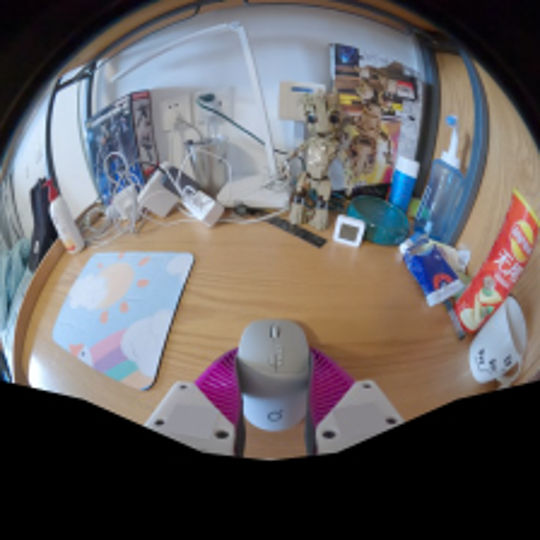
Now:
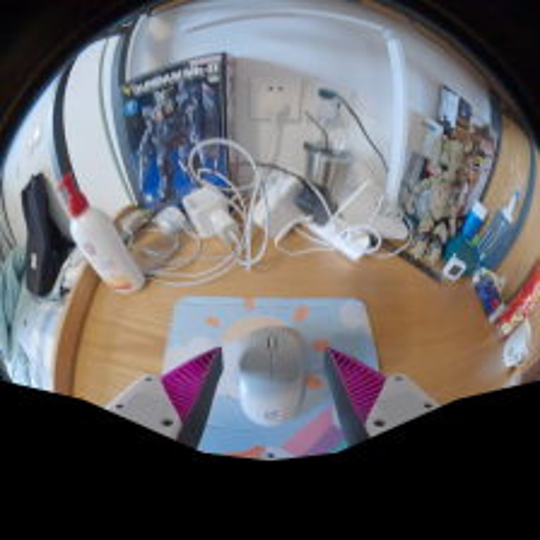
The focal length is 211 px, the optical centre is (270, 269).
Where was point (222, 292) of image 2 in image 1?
[113, 250]
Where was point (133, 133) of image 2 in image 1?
[93, 153]
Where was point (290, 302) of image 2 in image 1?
[142, 254]
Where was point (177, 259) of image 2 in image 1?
[104, 233]
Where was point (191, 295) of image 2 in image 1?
[99, 252]
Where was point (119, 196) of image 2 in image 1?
[94, 198]
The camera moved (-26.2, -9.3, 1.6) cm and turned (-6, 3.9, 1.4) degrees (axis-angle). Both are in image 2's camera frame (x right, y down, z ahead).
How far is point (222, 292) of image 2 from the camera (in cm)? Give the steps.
Same point in image 1: (113, 250)
Lens distortion: too large to triangulate
Depth ≈ 28.2 cm
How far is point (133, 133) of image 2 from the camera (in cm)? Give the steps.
Same point in image 1: (93, 153)
Lens distortion: too large to triangulate
Depth ≈ 24.1 cm
